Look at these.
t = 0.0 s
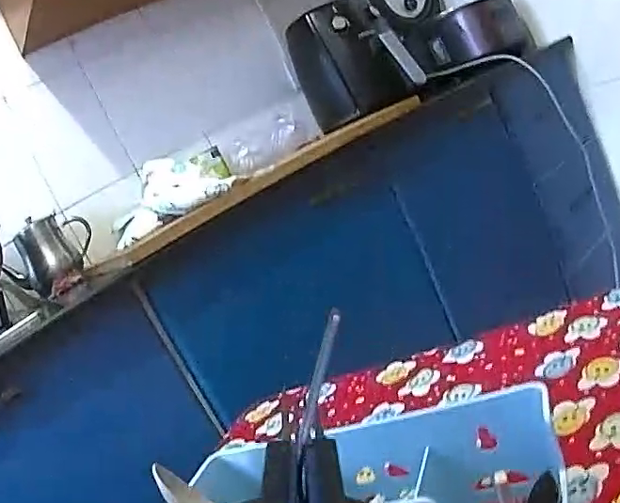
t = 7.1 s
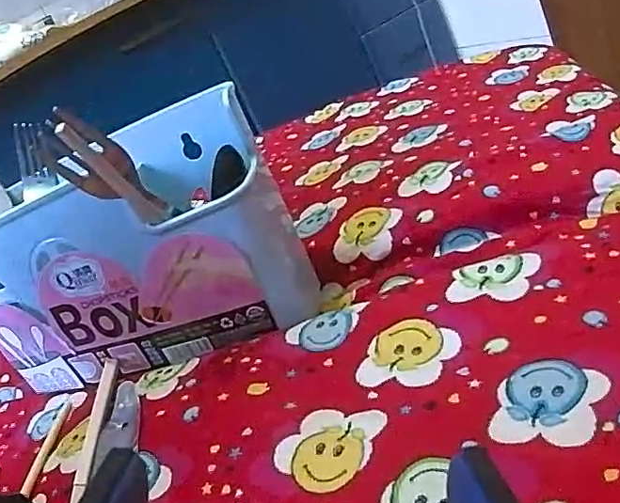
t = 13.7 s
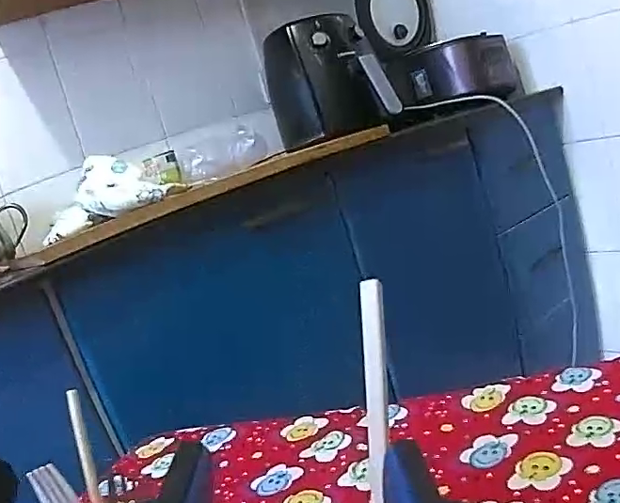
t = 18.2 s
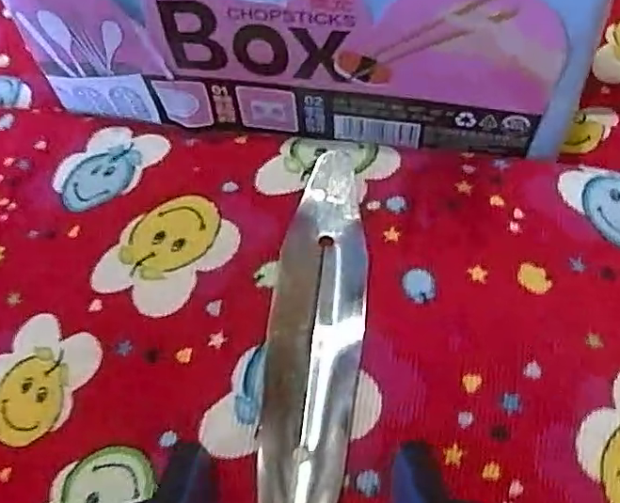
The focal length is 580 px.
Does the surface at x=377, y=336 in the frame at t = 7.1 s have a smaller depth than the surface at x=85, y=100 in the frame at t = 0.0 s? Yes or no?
yes

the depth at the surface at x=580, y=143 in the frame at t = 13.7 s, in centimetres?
134.4

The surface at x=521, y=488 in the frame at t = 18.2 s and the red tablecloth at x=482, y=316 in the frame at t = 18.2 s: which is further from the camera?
red tablecloth at x=482, y=316 in the frame at t = 18.2 s

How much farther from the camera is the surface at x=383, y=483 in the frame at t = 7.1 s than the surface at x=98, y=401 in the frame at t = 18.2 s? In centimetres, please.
2.6

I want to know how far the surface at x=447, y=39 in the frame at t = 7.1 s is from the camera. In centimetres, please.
150.7

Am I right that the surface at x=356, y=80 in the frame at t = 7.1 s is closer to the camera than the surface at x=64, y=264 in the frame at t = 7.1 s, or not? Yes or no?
no

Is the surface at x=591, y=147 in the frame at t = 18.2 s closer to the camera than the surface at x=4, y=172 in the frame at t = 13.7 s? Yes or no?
yes

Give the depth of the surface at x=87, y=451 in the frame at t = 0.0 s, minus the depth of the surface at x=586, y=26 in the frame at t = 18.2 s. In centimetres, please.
56.9

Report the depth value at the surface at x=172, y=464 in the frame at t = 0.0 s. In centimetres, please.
75.5

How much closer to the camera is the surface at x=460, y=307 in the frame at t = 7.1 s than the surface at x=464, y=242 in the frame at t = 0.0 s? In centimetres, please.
87.3

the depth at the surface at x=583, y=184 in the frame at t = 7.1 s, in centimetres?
27.0

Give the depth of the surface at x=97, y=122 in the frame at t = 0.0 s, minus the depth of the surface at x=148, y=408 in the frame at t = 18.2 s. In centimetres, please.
110.4

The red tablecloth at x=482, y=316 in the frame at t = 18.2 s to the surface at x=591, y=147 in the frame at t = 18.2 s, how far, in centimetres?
9.7

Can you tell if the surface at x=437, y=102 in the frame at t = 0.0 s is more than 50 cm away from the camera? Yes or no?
yes

